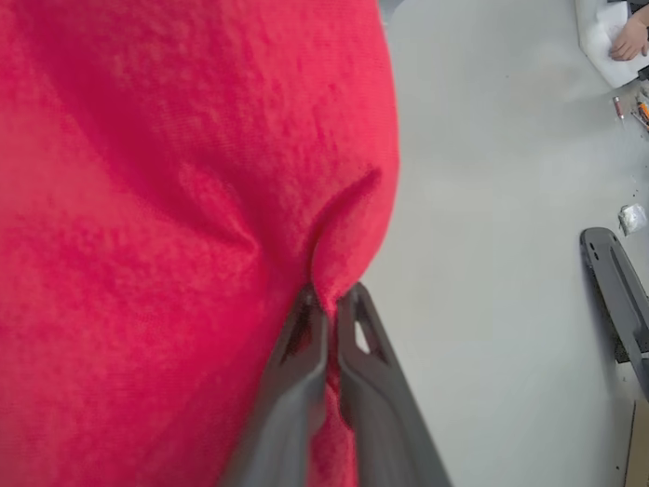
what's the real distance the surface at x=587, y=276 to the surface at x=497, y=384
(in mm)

603 mm

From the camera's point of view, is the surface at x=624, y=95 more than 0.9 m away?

yes

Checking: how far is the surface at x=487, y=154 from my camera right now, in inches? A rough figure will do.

44 in

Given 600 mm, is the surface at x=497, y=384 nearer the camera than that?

no

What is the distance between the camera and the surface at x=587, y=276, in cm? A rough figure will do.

134 cm

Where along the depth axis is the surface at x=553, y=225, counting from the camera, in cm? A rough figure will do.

128 cm

